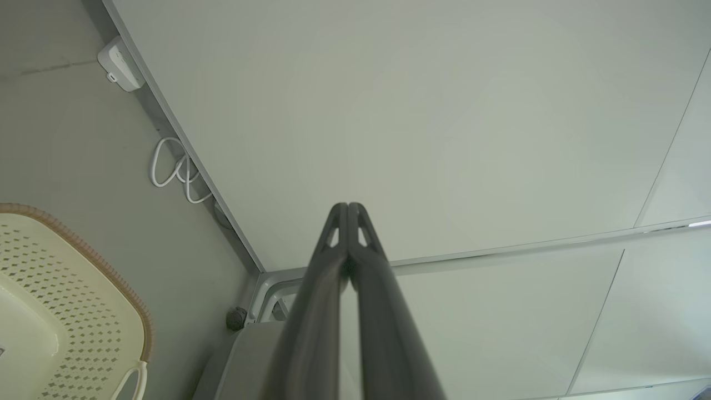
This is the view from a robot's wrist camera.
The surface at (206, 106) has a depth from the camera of 61.8 centimeters.
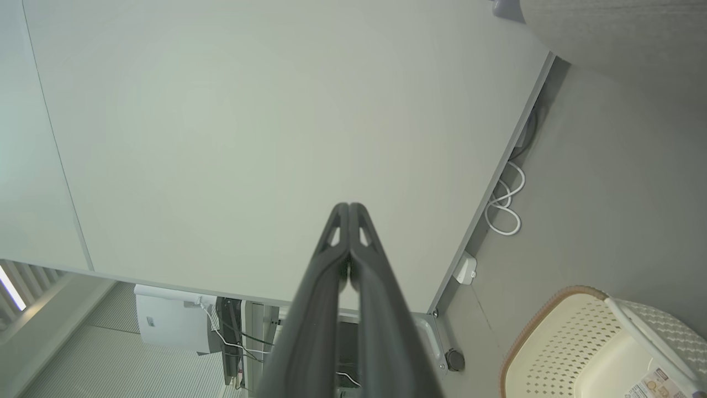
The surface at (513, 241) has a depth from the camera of 72.3 centimeters.
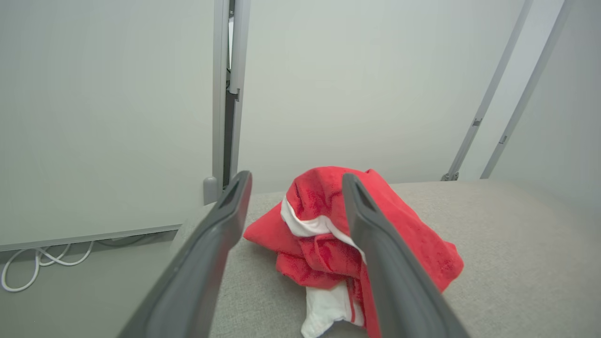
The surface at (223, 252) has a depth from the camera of 7.4 centimeters.
